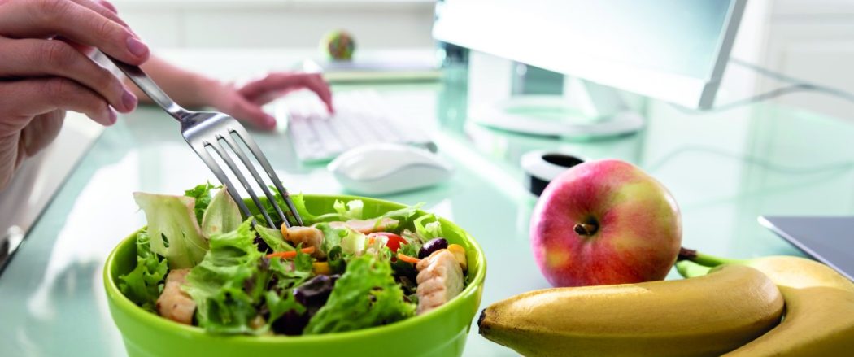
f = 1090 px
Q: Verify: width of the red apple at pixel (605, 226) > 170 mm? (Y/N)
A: N
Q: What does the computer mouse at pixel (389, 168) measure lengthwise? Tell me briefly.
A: I'd say 88 mm.
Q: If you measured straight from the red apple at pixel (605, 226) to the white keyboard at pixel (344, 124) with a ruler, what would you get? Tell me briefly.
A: 416 mm or so.
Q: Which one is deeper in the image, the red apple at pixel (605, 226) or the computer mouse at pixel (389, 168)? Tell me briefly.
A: I'd go with the computer mouse.
